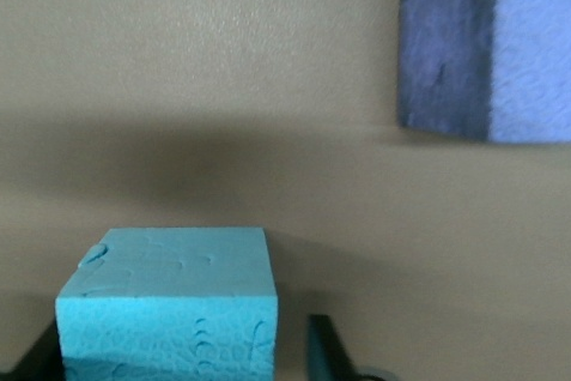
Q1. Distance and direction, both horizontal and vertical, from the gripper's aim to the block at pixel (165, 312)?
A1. 0.5 centimeters to the left, 2.5 centimeters up

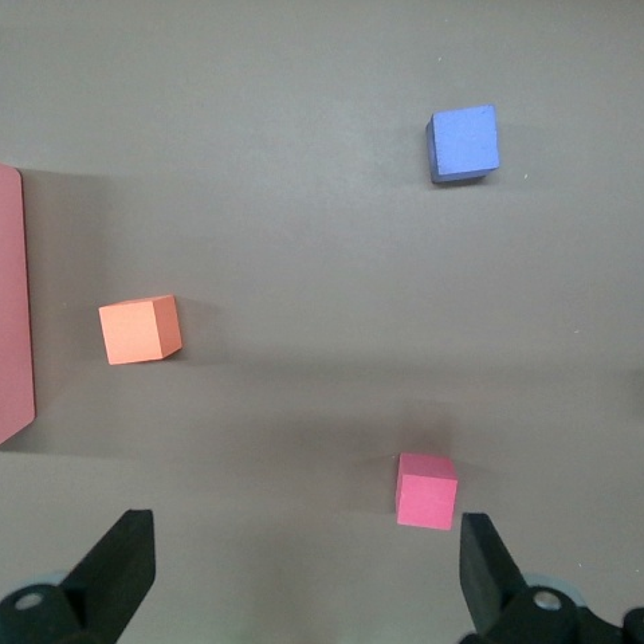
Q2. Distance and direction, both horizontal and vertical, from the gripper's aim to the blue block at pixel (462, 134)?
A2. 12.4 centimeters to the right, 21.6 centimeters up

